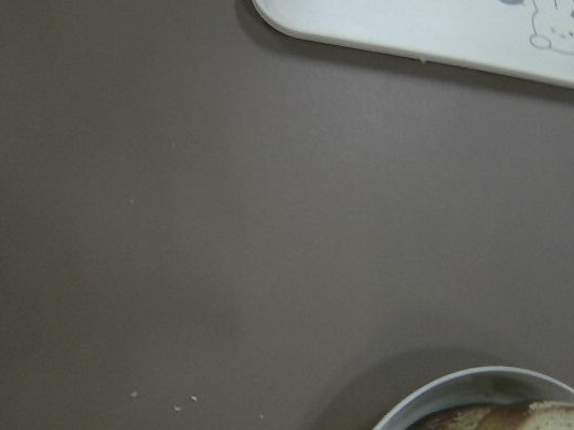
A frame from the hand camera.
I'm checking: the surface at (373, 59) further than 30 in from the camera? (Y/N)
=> N
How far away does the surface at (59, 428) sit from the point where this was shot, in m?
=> around 0.210 m
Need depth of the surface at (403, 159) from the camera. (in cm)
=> around 28.9 cm
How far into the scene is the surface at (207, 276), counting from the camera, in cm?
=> around 24.2 cm
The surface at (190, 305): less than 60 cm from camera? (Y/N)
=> Y
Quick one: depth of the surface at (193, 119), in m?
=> around 0.263 m
